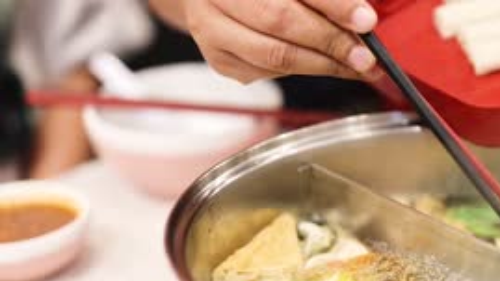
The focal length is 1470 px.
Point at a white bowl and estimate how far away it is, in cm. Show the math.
Pixel: (179, 133)
Opposite edges: (97, 153), (281, 95)
Apparent size = √((281 - 97)² + (153 - 95)²) = 193 px
Real size ≈ 11.9 cm
Distance = focal length · real size / apparent size = 1470 · 11.9 / 193 = 90.6 cm
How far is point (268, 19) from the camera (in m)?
0.735
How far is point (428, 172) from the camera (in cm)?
78.5
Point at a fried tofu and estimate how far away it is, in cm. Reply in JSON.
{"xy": [264, 255], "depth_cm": 72.2}
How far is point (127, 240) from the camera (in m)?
0.884
